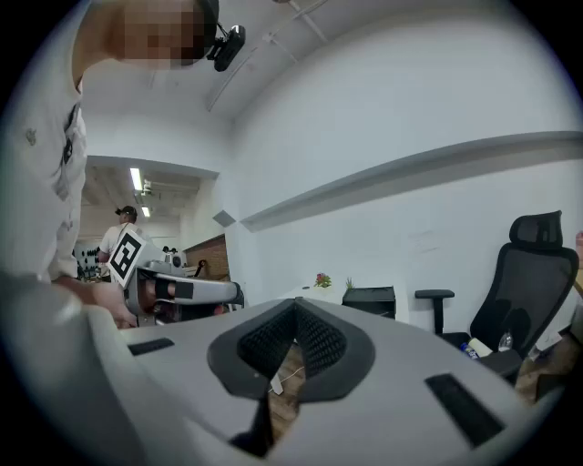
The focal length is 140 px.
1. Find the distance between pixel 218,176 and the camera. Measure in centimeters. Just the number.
149.1
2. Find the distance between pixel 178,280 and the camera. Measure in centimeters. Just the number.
12.3
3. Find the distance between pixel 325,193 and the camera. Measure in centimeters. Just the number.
99.2
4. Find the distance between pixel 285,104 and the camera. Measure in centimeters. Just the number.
103.2
